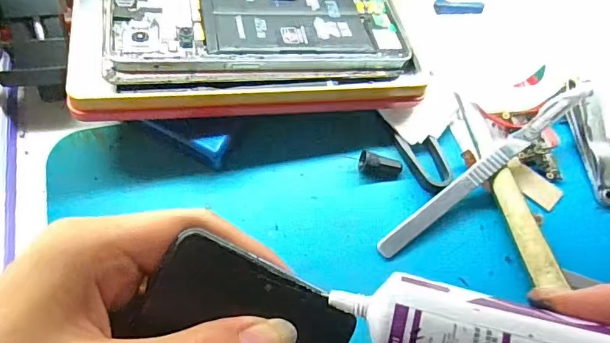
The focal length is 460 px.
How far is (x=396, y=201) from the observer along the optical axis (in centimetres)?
24.3

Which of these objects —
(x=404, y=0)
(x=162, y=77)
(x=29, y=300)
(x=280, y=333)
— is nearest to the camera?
(x=29, y=300)

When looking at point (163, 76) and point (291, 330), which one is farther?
point (163, 76)

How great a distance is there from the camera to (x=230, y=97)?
0.23 meters

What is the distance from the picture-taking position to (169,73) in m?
0.22

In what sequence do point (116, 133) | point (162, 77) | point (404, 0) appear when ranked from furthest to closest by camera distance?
point (404, 0) → point (116, 133) → point (162, 77)

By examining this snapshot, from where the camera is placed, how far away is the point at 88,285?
0.14 meters

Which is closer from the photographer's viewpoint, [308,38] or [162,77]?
[162,77]

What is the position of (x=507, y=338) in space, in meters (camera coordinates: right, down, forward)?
(0.058, 0.048, 0.137)

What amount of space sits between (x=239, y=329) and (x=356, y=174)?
11.7 centimetres

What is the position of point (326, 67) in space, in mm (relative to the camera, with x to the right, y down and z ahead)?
(11, -54, 242)

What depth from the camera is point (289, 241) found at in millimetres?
229

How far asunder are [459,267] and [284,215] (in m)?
0.09

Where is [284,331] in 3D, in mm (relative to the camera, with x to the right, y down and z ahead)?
(-7, 55, 158)

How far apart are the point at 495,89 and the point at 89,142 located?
0.23 meters

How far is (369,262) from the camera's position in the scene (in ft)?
0.75

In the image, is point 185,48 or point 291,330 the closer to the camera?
point 291,330

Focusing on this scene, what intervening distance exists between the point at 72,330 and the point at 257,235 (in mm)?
109

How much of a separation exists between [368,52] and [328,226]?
9.4cm

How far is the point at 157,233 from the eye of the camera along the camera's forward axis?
0.15m

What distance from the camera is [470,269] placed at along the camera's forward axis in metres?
0.23

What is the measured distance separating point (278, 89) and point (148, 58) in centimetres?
6.6

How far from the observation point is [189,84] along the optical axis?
0.22 meters
